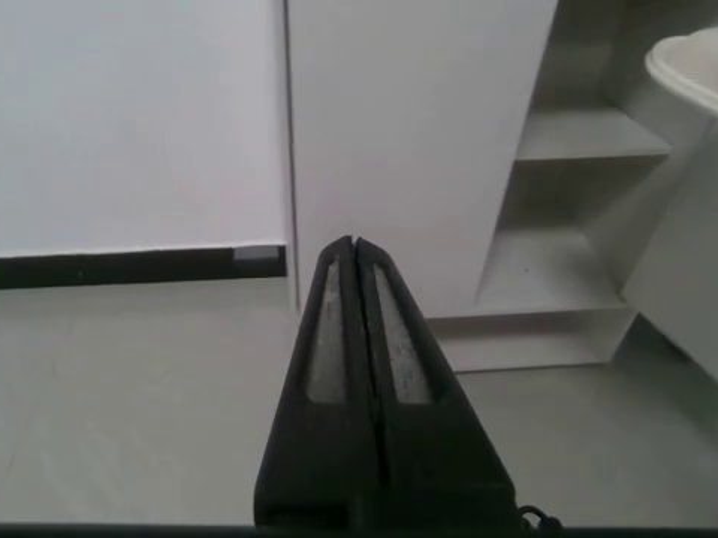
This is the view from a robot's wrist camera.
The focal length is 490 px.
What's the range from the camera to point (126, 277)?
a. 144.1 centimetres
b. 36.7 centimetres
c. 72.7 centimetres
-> c.
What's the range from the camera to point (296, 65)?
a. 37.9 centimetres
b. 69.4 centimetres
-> a.
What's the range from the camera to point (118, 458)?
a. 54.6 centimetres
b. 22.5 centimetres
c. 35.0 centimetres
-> a.
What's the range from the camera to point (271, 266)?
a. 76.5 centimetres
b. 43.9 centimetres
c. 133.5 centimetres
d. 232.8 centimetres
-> a.
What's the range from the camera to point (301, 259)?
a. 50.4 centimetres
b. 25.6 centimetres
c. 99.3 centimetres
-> a.
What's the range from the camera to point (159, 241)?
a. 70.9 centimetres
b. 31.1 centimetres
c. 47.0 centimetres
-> a.
